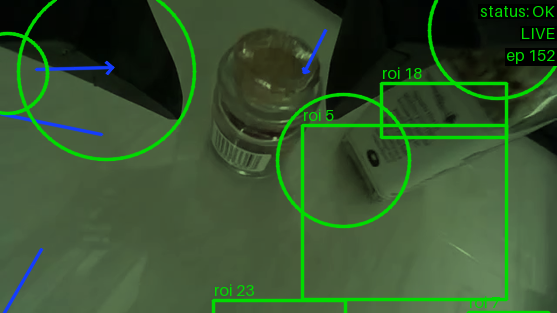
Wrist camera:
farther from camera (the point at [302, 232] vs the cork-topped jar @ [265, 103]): the point at [302, 232]
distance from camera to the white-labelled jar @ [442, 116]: 102 mm
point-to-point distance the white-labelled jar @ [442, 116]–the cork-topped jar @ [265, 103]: 65 mm
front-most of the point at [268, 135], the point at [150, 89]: the point at [150, 89]
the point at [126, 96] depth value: 84 mm
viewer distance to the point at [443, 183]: 169 mm
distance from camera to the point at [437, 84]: 100 mm
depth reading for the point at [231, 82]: 96 mm
